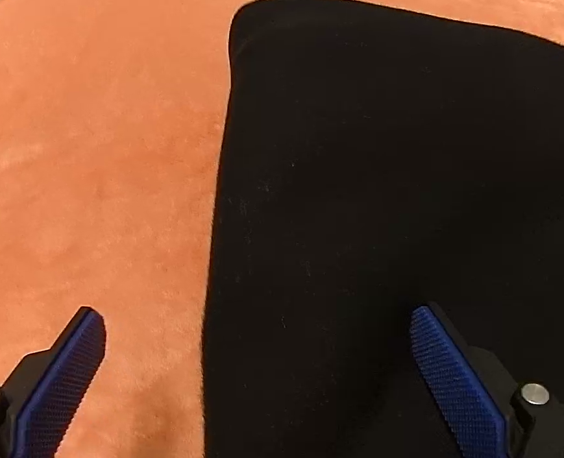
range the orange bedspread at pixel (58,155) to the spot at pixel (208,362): 18.6cm
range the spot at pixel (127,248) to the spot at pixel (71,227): 4.5cm
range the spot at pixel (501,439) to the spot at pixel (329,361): 8.2cm
